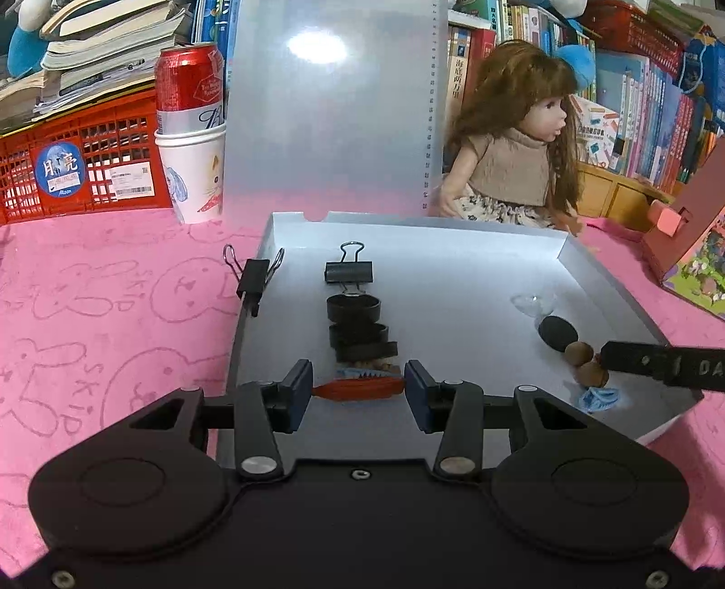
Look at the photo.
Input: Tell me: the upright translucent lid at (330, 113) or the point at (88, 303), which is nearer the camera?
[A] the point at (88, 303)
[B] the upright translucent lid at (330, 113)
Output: [A] the point at (88, 303)
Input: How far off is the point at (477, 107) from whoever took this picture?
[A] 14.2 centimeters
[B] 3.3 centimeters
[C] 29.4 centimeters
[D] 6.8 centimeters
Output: [C] 29.4 centimeters
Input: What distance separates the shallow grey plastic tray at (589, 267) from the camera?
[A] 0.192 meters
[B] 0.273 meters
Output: [B] 0.273 meters
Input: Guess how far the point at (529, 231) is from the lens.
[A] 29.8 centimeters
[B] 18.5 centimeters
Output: [A] 29.8 centimeters
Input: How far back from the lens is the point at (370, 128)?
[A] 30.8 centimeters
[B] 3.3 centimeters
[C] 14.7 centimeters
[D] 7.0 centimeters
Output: [A] 30.8 centimeters
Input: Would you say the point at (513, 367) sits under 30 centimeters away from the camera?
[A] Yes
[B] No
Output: [A] Yes
